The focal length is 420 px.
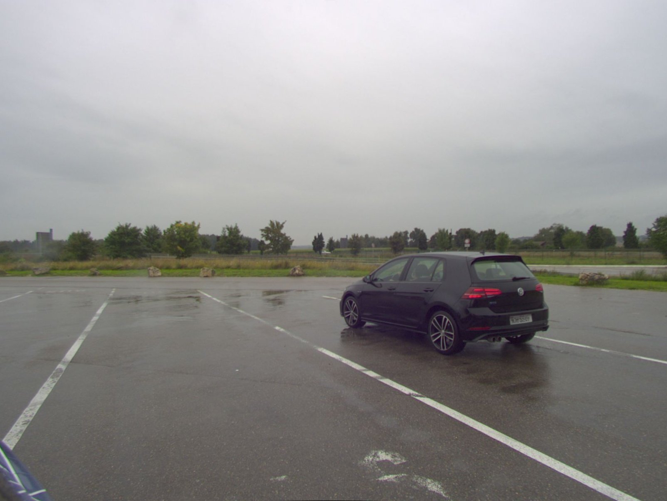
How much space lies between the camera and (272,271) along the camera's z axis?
28.2 metres

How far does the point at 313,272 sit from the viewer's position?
26.8 metres

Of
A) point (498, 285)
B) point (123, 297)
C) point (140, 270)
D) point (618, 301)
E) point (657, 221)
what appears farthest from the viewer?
point (657, 221)

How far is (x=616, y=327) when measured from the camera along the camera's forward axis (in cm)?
760

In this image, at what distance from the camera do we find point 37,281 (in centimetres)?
2831

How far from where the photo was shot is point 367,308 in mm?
7936

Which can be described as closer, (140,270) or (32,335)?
(32,335)

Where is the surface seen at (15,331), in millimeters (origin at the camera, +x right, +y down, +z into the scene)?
(-6633, 1644, 8679)

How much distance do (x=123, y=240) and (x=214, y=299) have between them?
68.5 meters

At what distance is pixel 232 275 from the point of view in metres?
27.4

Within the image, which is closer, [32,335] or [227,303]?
[32,335]

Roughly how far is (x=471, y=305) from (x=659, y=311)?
6.40 m

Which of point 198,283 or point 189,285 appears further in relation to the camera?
point 198,283

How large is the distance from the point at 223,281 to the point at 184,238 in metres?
39.0

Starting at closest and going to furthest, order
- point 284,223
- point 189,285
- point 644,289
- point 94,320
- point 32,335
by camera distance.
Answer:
point 32,335 < point 94,320 < point 644,289 < point 189,285 < point 284,223

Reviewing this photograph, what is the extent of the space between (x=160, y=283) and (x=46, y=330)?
15896 millimetres

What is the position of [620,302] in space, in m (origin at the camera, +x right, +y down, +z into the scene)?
(7.17, 1.27, 10.42)

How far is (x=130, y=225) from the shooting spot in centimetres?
7743

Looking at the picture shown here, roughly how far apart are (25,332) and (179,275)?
2053 cm

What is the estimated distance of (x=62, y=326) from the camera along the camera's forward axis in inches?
363

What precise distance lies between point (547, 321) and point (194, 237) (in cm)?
6074

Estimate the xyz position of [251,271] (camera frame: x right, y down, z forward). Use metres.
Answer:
(-5.60, 1.40, 28.43)

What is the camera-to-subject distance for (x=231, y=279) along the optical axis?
25.6m
